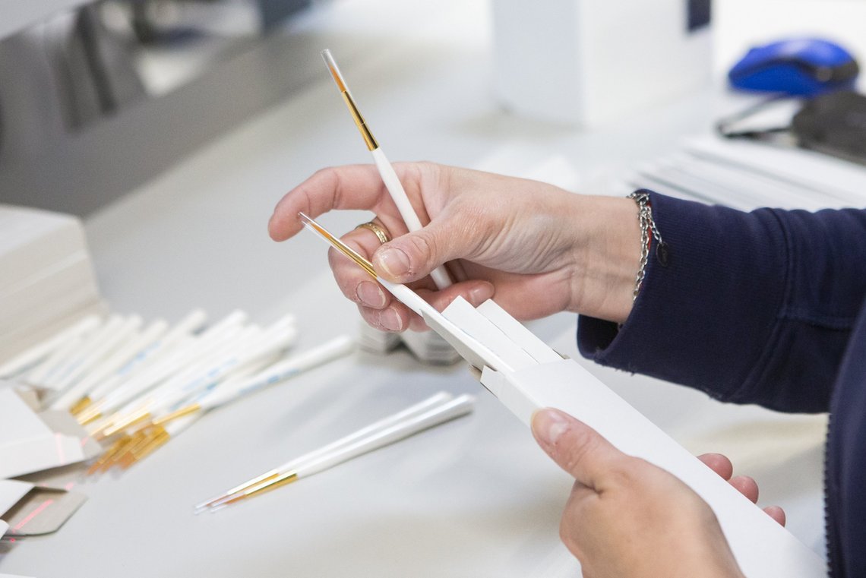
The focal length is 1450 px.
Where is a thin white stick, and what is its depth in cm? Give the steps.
Position in the image: (340, 443)
Edges: (195, 507), (451, 395)
Size in the image = sqrt((451 - 195)^2 + (507 - 395)^2) = 279 px
Actual size ≈ 14.7 cm
Distance = focal length * actual size / size in the image = 1450 * 14.7 / 279 = 76.4 cm
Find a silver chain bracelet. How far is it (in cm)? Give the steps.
Position in the image: (645, 238)
Edges: (636, 298), (645, 192)
Size in the image = sqrt((645 - 636)^2 + (298 - 192)^2) = 106 px
Actual size ≈ 5.5 cm
Distance = focal length * actual size / size in the image = 1450 * 5.5 / 106 = 75.2 cm
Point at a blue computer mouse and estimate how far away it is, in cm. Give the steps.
Position in the image: (795, 67)
Edges: (728, 73), (858, 66)
Size in the image = sqrt((858 - 728)^2 + (73 - 66)^2) = 130 px
Actual size ≈ 9.9 cm
Distance = focal length * actual size / size in the image = 1450 * 9.9 / 130 = 110.4 cm
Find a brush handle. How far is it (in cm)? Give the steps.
Position in the image: (390, 434)
Edges: (296, 472), (473, 399)
Size in the image = sqrt((473 - 296)^2 + (472 - 399)^2) = 191 px
Actual size ≈ 9.9 cm
Distance = focal length * actual size / size in the image = 1450 * 9.9 / 191 = 75.2 cm
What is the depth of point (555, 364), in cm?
65.6
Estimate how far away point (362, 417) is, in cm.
77.3
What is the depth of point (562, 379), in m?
0.65
